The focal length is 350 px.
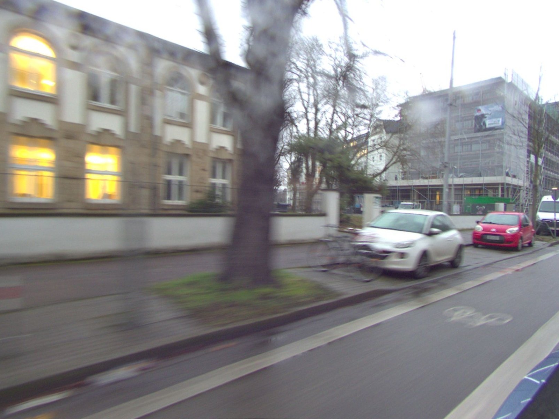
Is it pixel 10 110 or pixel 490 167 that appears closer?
pixel 10 110

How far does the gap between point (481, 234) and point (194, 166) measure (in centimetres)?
1248

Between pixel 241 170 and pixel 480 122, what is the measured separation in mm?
60873

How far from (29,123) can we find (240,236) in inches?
415

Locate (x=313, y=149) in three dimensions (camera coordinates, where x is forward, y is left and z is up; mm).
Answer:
(21590, -2072, 3577)

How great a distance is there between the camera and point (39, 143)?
12182mm

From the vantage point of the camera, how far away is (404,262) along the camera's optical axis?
25.1 ft

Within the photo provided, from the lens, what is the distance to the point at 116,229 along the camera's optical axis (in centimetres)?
783

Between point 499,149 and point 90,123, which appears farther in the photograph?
point 499,149

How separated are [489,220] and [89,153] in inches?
644

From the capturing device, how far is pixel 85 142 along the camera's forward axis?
12677 mm

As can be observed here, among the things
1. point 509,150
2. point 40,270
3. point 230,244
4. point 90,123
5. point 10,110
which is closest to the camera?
point 230,244

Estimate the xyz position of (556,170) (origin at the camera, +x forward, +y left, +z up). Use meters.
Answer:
(83.36, -62.77, 8.55)

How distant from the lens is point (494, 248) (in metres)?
14.0

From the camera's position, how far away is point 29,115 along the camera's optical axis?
11.4m

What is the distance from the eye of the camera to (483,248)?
45.3 feet

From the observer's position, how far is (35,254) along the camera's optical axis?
22.0 feet

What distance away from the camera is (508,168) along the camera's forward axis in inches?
2120

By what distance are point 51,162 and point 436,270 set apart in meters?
13.0

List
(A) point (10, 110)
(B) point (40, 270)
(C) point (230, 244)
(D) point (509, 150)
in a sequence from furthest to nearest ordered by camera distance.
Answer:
(D) point (509, 150) > (A) point (10, 110) > (B) point (40, 270) > (C) point (230, 244)

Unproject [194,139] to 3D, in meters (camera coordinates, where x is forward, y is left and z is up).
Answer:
(15.93, 3.98, 3.16)

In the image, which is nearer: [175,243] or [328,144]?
[175,243]

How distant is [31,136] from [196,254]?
8.11 meters
